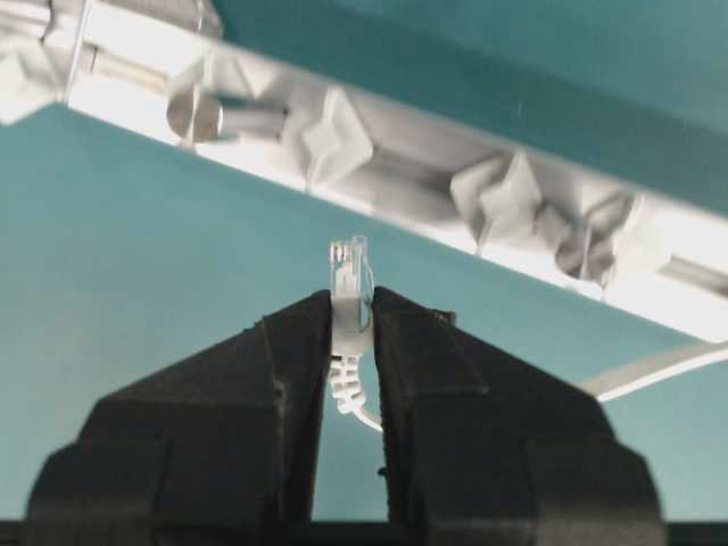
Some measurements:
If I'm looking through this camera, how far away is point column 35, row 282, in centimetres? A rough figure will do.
25 cm or so.
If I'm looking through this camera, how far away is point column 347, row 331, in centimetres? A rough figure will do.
16 cm or so.
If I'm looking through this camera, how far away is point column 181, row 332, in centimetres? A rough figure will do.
25 cm or so.
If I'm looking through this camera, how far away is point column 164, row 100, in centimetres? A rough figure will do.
20 cm or so.
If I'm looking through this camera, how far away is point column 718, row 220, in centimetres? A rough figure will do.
19 cm or so.
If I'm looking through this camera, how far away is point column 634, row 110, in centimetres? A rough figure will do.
21 cm or so.
